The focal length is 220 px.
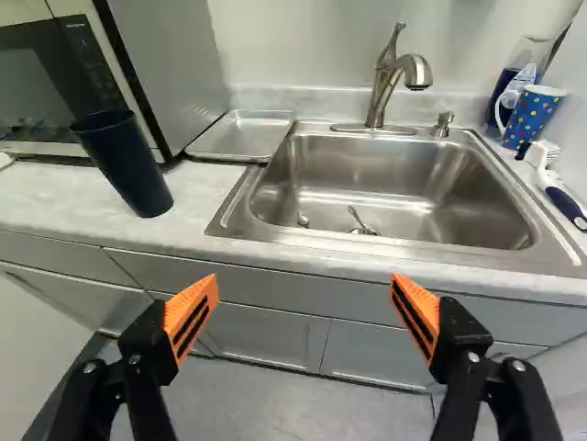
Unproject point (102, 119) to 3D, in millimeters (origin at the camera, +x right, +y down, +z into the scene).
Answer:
(-323, -178, 346)

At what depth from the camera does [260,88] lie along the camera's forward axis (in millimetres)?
721

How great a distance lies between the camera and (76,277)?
55.3cm

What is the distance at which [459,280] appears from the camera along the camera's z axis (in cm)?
32.6

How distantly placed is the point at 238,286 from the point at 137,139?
0.30 meters

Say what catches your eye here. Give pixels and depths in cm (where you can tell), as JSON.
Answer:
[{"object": "desk", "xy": [55, 198], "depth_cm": 46.1}, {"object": "microwave", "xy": [36, 87]}, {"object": "metal tray", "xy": [243, 137], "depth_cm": 64.9}, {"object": "dark cup", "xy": [124, 165], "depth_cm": 33.6}]

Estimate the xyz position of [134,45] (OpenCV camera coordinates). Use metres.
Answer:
(-0.299, -0.329, 0.377)

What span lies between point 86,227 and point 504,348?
879 millimetres

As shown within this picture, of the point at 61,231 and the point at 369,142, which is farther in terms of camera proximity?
the point at 369,142

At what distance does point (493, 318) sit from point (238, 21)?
960 mm

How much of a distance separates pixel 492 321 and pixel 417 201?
426 mm

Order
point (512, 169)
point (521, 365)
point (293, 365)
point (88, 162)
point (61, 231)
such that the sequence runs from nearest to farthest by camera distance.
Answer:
1. point (521, 365)
2. point (61, 231)
3. point (512, 169)
4. point (88, 162)
5. point (293, 365)

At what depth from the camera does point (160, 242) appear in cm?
38.3

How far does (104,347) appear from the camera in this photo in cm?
104.9

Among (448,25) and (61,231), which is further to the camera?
(448,25)

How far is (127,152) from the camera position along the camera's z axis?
0.33 m

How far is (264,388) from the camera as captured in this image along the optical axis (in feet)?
3.06

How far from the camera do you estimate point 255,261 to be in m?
0.37
